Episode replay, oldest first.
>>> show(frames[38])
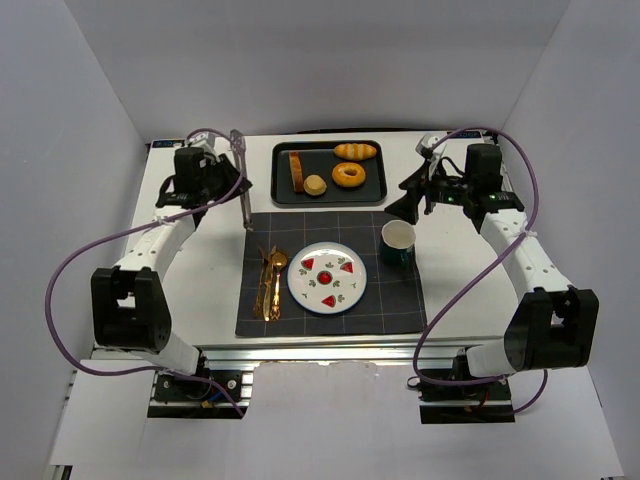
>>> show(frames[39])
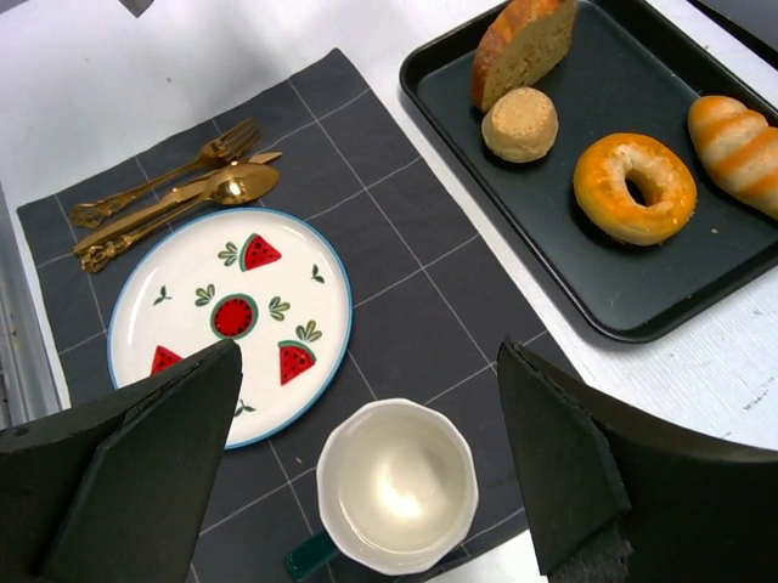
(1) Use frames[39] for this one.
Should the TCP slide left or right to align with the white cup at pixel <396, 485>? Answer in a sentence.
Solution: I'm going with right.
